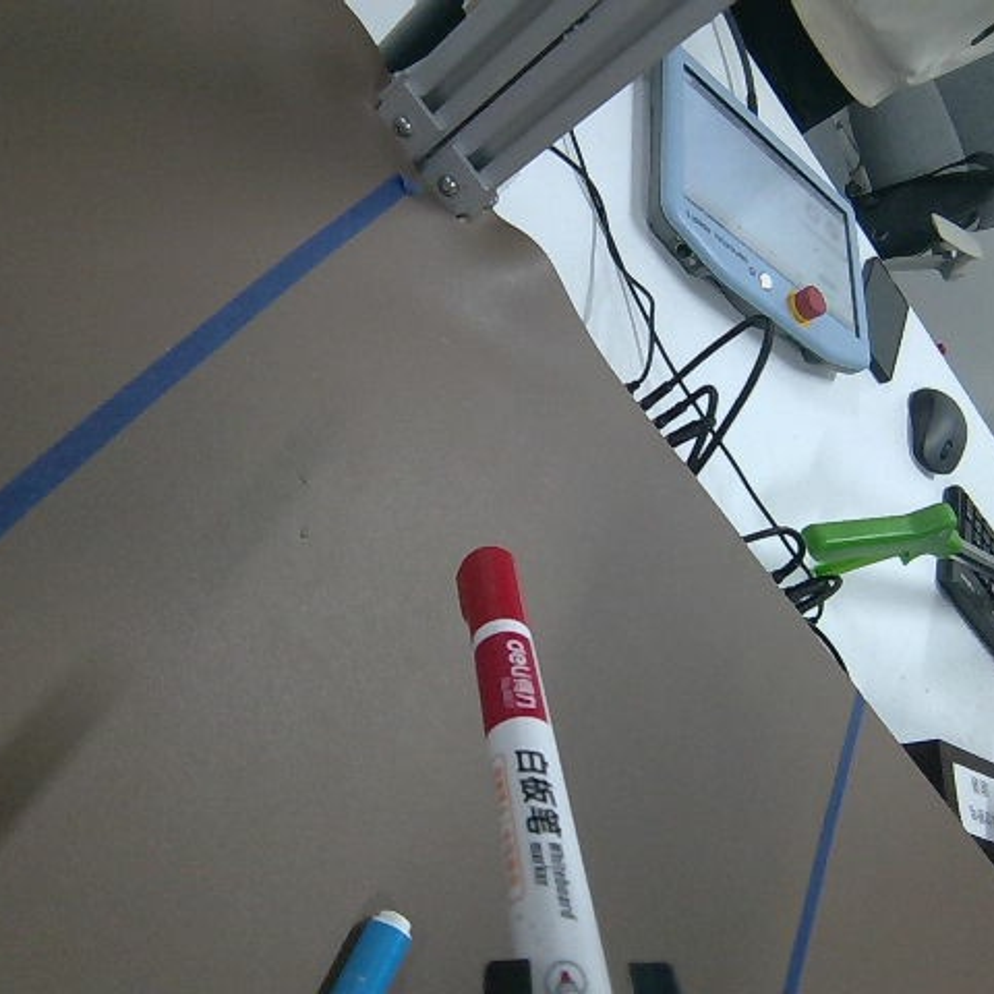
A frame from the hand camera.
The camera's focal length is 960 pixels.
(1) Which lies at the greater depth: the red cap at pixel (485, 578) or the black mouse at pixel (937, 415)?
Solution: The black mouse
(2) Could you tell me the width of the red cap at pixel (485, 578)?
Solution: Roughly 0.6 in
